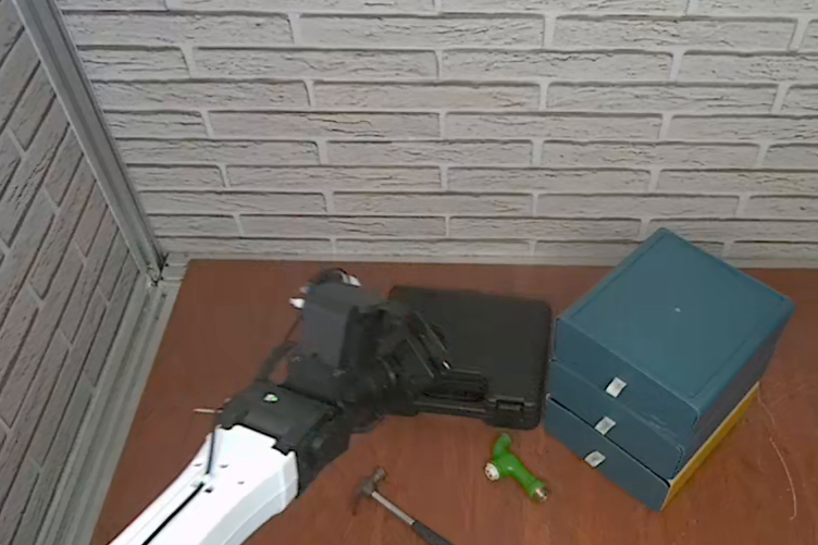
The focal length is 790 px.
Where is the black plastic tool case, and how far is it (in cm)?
(435, 350), 74.9 cm
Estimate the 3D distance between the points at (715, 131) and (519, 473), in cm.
54.1
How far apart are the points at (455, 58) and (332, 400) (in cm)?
56.6
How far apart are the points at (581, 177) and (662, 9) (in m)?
0.27
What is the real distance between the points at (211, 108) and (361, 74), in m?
0.22
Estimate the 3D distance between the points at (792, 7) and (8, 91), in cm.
92.2
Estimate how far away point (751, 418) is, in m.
1.05
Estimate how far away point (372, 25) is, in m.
0.97
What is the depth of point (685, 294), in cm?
90.9
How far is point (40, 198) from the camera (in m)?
0.96
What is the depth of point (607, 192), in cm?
117.7
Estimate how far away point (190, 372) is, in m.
1.10
